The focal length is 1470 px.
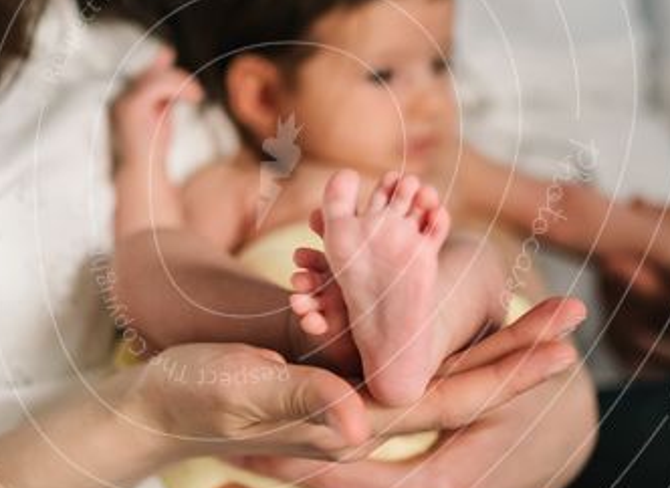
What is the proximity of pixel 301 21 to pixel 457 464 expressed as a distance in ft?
0.66

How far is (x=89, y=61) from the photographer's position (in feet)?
2.07

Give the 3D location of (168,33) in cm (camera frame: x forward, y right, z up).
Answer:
(65, -7, 9)

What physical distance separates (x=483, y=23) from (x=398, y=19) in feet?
0.31

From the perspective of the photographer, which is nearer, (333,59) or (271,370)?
(271,370)

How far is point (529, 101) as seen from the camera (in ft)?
2.45

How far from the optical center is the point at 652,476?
2.25 ft

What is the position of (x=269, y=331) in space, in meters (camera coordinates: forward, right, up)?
(0.56, -0.02, -0.03)

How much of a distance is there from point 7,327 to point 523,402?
22 centimetres

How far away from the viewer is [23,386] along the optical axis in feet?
1.97

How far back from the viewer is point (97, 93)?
63cm

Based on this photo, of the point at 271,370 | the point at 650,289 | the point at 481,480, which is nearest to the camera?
the point at 271,370

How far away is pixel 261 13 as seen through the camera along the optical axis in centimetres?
64

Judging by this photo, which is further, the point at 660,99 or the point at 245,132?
the point at 660,99

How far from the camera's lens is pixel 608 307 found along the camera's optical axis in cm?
75

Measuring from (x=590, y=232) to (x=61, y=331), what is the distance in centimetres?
28

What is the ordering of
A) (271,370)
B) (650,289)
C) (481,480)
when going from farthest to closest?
(650,289) → (481,480) → (271,370)

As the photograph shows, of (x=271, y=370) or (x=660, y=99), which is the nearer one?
(x=271, y=370)

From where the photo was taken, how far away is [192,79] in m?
0.64

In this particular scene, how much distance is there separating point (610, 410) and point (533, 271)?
0.29 feet

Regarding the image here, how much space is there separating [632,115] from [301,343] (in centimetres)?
30

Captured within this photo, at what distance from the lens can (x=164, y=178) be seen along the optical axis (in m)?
0.63

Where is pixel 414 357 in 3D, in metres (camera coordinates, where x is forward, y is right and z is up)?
(0.52, 0.03, -0.04)
